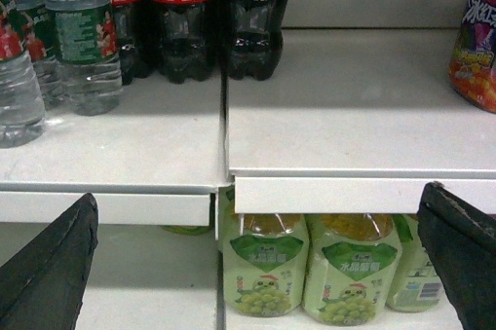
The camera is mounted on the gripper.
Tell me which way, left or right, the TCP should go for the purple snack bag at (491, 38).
right

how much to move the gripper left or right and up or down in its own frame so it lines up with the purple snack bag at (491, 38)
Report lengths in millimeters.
right by 254 mm, then down by 51 mm

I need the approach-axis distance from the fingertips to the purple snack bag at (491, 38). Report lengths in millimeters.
292 mm

